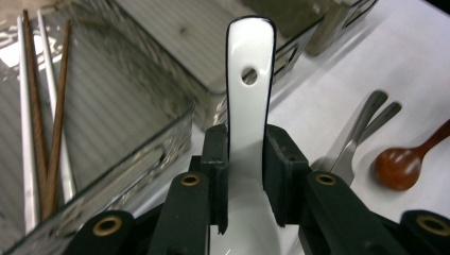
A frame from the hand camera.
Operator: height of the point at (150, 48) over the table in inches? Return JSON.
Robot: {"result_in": 2.9}
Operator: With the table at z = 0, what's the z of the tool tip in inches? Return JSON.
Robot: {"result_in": 4.4}
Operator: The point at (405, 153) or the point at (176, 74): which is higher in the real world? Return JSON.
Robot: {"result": "point at (176, 74)"}
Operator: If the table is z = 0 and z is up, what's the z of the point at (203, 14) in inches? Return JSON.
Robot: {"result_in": 0.0}
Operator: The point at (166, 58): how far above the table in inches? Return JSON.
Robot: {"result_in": 2.9}
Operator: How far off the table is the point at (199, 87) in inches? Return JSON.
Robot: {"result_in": 2.9}
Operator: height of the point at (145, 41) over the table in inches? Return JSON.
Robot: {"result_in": 2.9}
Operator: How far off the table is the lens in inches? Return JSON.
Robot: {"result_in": 8.5}
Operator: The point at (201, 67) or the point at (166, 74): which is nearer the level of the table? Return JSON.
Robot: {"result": "point at (201, 67)"}
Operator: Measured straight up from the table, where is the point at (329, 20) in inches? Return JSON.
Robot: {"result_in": 2.2}
